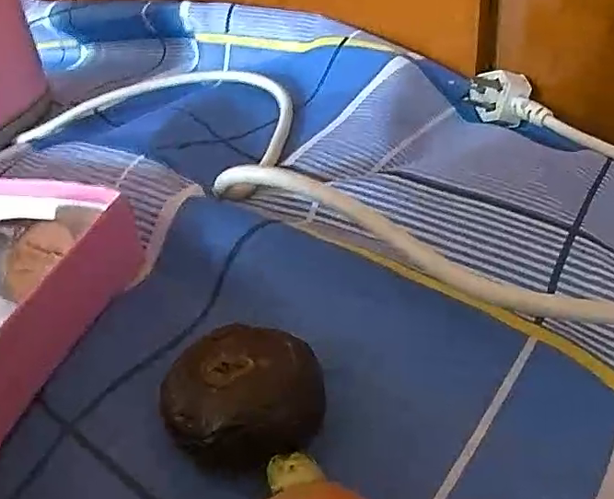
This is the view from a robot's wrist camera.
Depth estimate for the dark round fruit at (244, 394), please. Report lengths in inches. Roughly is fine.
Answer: 5 inches
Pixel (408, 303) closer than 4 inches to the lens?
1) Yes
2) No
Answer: 2
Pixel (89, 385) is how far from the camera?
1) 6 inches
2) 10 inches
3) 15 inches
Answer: 1
